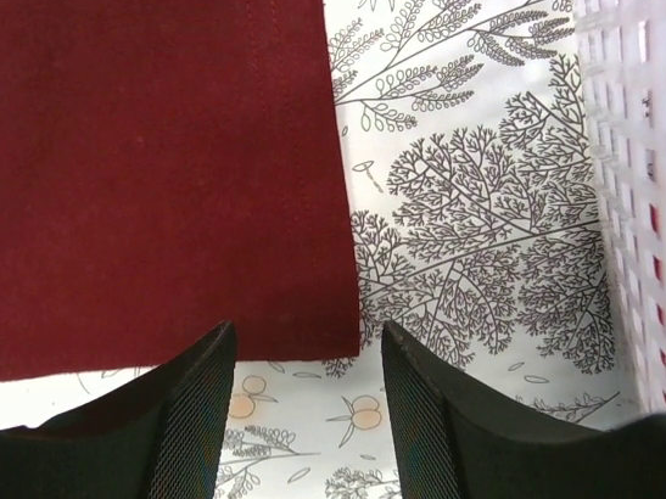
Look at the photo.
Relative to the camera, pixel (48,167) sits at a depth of 15 cm.
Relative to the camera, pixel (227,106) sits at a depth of 14 cm.
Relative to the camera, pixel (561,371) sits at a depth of 17 cm.
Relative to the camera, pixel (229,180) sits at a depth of 15 cm.
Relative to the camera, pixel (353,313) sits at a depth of 16 cm.
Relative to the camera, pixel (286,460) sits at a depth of 18 cm.
